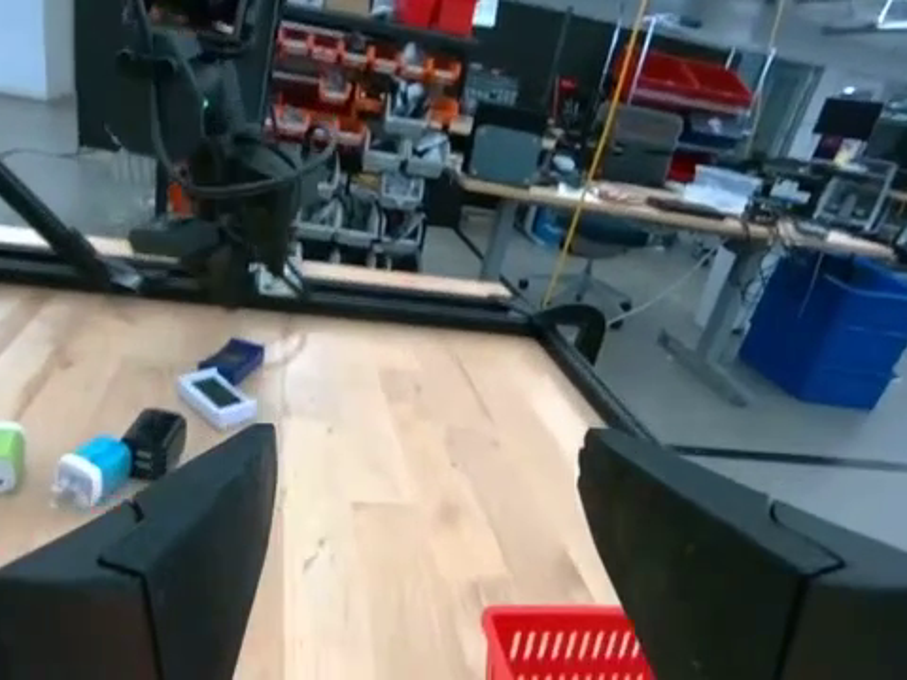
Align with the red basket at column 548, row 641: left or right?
Right

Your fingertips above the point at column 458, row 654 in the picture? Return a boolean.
True

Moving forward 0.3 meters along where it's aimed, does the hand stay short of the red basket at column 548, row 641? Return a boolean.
False

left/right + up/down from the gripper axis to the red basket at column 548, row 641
0.075 meters right and 0.174 meters down

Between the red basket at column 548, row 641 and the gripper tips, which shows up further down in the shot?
The red basket at column 548, row 641

